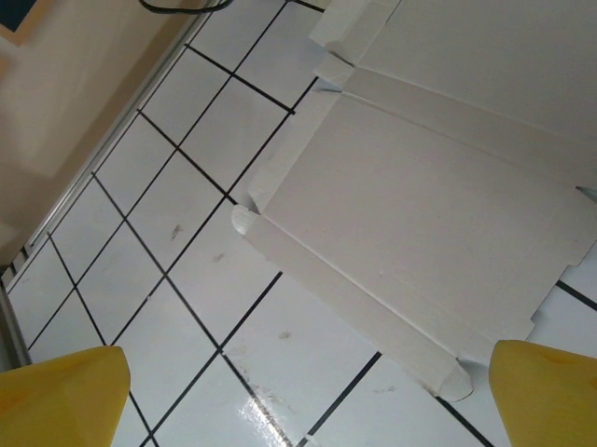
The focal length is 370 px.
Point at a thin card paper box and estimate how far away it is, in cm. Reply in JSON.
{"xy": [432, 225], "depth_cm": 26.0}
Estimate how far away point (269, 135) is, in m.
0.350
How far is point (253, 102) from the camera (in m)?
0.372
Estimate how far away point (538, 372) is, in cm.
7.4
